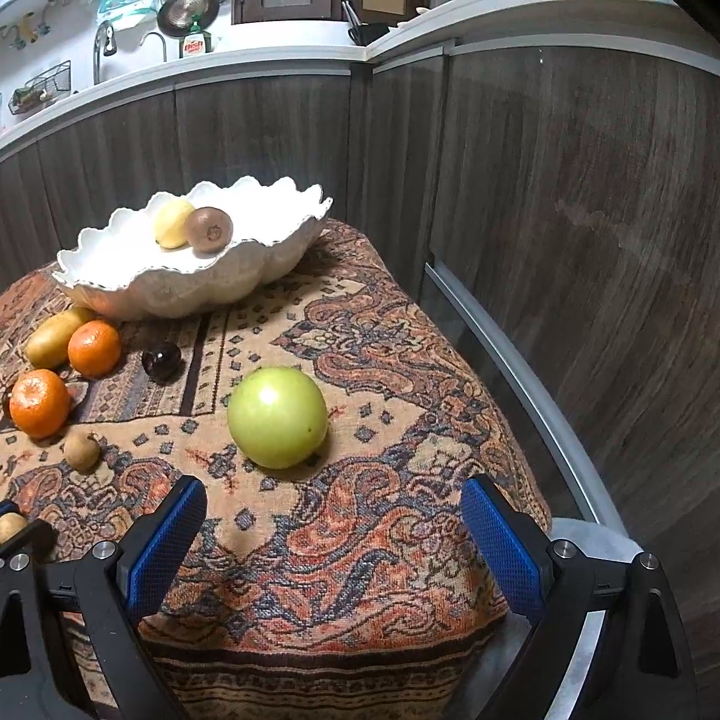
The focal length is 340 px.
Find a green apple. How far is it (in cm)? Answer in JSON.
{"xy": [277, 414], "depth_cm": 14.5}
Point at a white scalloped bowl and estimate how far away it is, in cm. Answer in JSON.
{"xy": [117, 273], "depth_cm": 31.1}
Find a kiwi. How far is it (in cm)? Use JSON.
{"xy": [209, 226], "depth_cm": 31.4}
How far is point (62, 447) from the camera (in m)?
0.17
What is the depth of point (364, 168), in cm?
71.0
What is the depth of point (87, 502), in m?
0.14
